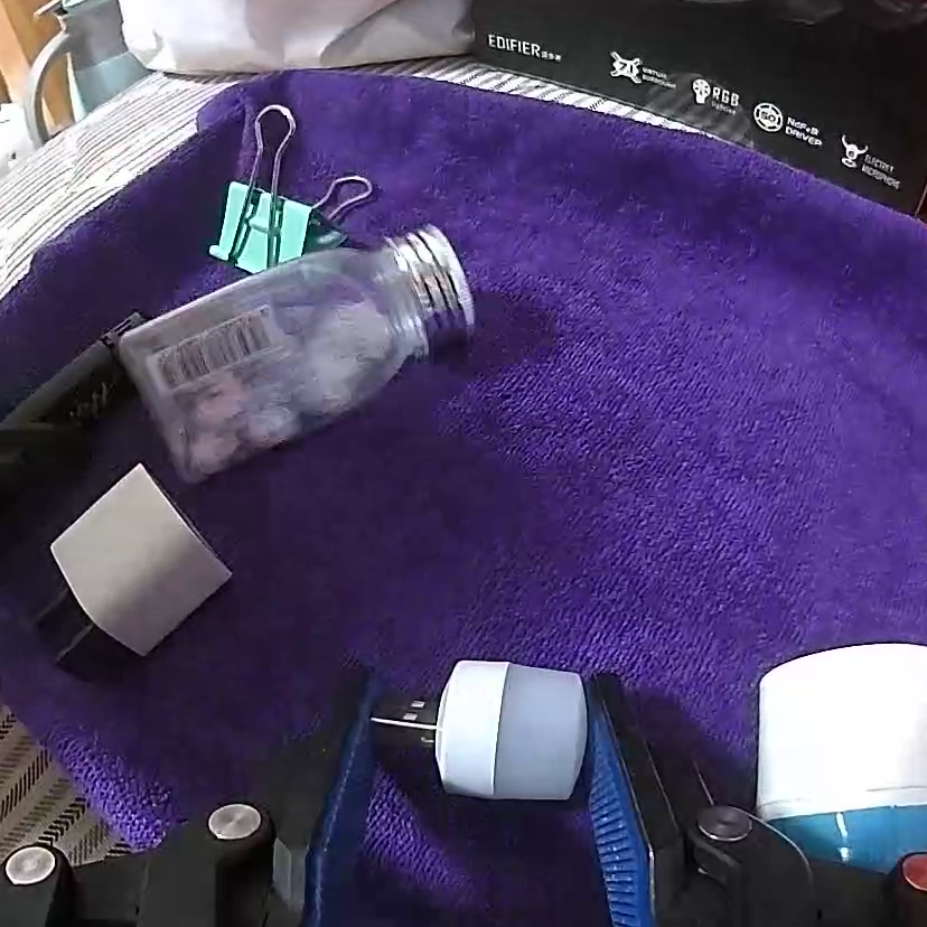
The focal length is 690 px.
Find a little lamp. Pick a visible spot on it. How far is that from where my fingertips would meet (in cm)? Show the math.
Where the fingertips would meet: at (485, 706), depth ~ 12.9 cm
Little lamp: at (511, 745), depth ~ 10.5 cm
Ahead = object depth - fingertip depth = 10.5 - 12.9 = -2.4 cm
Right of the fingertips ~ 0.4 cm
Down from the fingertips ~ 0.0 cm
Straight-line distance = sqrt(ahead**2 + right**2 + down**2) = sqrt((-2.4)**2 + 0.4**2 + 0.0**2) = 2.4 cm
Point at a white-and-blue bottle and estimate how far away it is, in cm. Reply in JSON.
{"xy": [857, 741], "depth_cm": 8.8}
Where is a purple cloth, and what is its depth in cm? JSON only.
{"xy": [690, 314], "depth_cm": 17.6}
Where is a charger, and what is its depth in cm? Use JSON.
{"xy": [134, 571], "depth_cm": 12.4}
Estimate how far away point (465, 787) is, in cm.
10.7
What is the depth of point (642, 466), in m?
0.15
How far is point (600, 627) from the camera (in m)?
0.14
